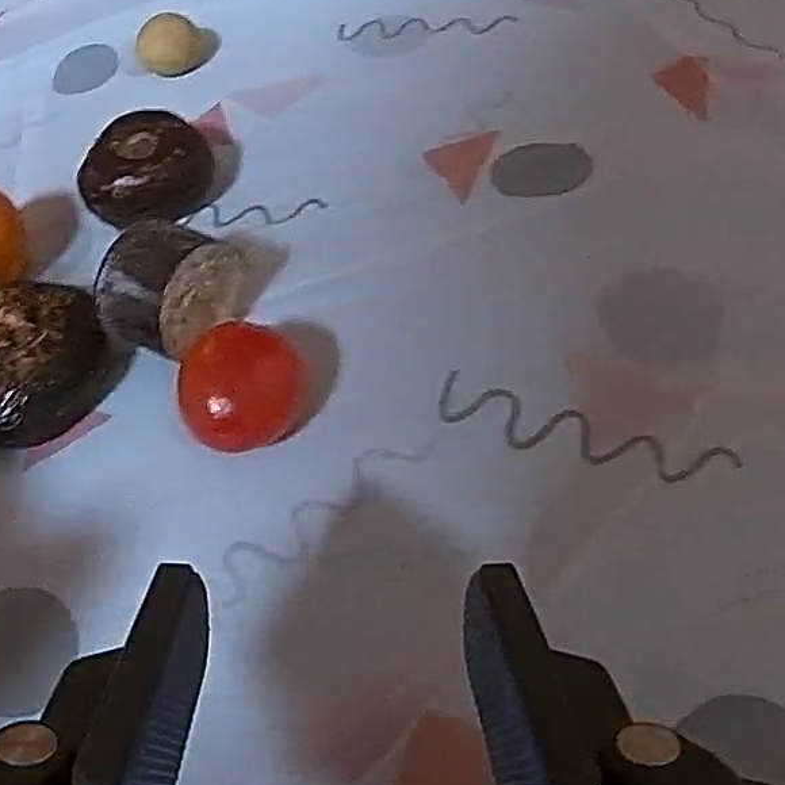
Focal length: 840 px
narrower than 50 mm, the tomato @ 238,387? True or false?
true
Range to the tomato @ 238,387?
~18.0 cm
